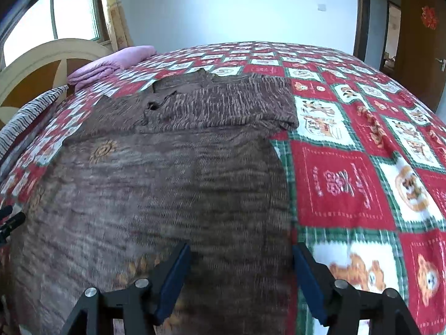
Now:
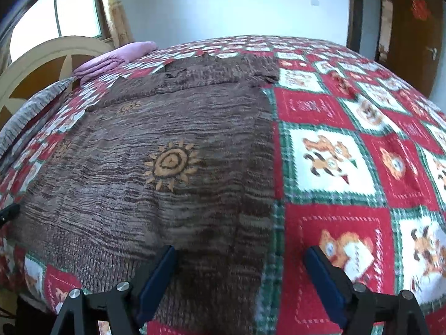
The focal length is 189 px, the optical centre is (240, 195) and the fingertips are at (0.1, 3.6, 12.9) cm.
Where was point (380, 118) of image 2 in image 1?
[424, 204]
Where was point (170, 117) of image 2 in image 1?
[144, 195]
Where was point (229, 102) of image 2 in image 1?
[226, 178]
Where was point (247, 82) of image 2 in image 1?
[253, 137]
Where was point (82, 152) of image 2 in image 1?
[52, 218]
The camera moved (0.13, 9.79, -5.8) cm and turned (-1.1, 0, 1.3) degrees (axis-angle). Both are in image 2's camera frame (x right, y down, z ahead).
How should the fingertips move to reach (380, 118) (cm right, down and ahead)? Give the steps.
Match in image 1: (424, 204)
Lens distortion: too large to triangulate
Depth ≈ 17.5 cm
Right of the camera ≈ 17.6 cm
Down from the camera ≈ -9.7 cm
Offset = (right, down, depth) - fingertips = (17.6, -9.7, 17.5) - (0.1, 3.6, 12.9) = (17.5, -13.3, 4.6) cm
Between the fingers? no
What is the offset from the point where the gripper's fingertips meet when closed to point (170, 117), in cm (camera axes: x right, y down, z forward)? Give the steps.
Match in image 1: (144, 195)
Lens distortion: too large to triangulate
Depth ≈ 21.2 cm
Right of the camera ≈ -8.8 cm
Down from the camera ≈ -9.9 cm
Offset = (right, down, depth) - fingertips = (-8.8, -9.9, 21.2) - (0.1, 3.6, 12.9) = (-8.9, -13.5, 8.3) cm
Between the fingers? no
